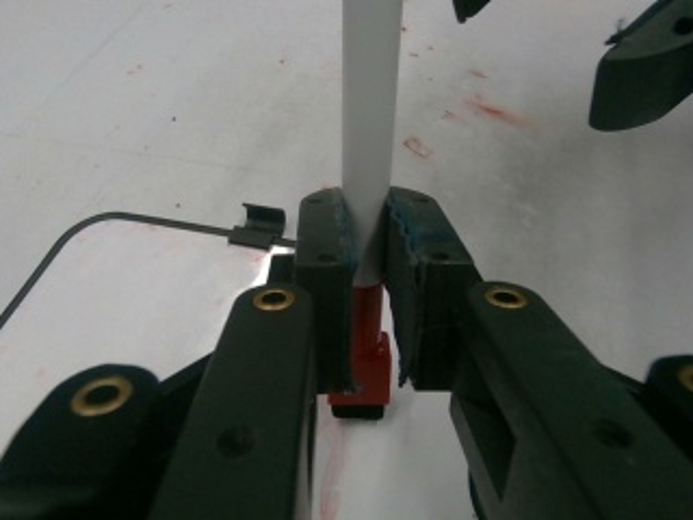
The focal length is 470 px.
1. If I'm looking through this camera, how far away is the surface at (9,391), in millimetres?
The surface at (9,391) sits about 142 millimetres away.
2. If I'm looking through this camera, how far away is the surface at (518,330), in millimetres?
The surface at (518,330) sits about 65 millimetres away.
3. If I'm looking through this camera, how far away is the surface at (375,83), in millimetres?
The surface at (375,83) sits about 78 millimetres away.
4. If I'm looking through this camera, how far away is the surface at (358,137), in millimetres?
The surface at (358,137) sits about 84 millimetres away.
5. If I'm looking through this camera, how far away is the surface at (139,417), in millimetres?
The surface at (139,417) sits about 53 millimetres away.
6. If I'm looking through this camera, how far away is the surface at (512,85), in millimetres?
The surface at (512,85) sits about 235 millimetres away.
